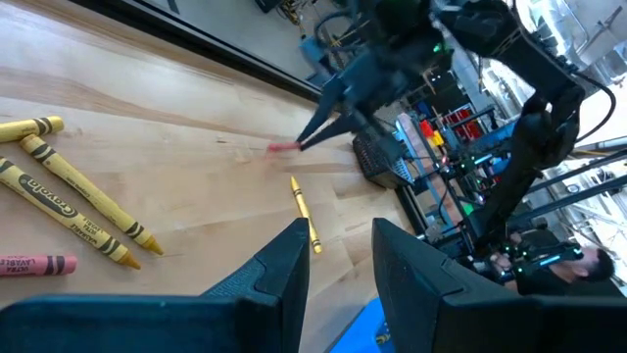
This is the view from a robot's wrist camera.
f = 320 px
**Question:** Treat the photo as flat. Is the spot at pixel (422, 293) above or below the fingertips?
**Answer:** Below

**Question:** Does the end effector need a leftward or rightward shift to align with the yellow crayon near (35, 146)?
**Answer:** Left

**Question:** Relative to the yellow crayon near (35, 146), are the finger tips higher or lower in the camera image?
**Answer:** Lower

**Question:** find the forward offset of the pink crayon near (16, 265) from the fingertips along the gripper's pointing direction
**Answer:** About 1.8cm

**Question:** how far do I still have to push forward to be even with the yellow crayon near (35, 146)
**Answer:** About 6.3cm

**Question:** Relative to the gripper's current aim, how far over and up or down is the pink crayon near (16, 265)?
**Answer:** Left 14.0cm, then down 2.6cm

